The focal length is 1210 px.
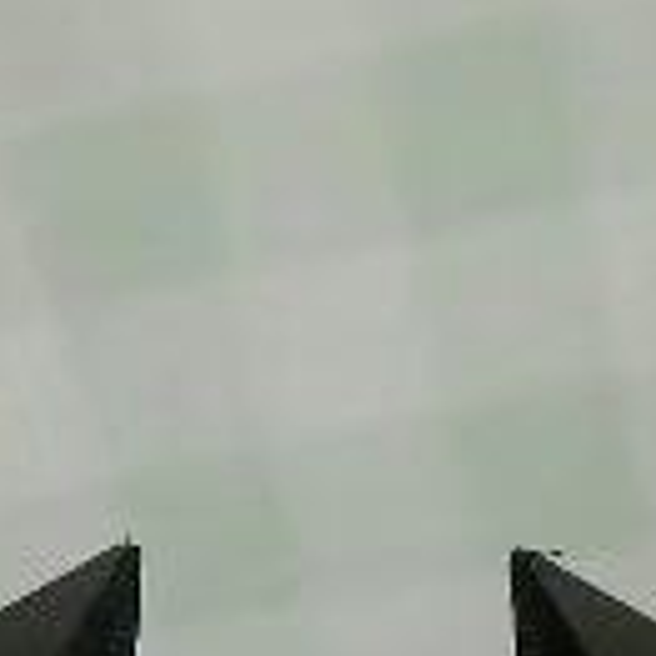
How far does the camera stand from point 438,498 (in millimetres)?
268

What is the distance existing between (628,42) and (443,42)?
3.7 cm

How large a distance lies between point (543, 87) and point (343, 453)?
0.089 meters

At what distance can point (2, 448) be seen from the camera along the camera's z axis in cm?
27.1

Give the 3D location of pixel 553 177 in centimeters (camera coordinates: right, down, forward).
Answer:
(4.7, -3.1, 25.2)

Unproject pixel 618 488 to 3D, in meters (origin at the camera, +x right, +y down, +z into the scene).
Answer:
(0.064, 0.036, 0.265)

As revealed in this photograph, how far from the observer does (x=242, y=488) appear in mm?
270

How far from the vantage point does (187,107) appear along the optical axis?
253 mm

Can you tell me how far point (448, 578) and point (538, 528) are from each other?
24mm

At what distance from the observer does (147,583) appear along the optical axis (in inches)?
10.86

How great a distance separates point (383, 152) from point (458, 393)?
5.4 centimetres

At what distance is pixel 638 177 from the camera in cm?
25.1

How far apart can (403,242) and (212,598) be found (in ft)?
0.306

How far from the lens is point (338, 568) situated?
0.272m

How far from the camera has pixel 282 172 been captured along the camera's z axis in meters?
0.255

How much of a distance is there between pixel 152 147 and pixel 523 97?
0.254 ft

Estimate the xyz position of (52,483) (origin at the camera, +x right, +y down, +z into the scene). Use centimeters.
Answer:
(-6.2, 3.5, 27.2)

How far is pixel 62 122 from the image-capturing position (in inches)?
10.05
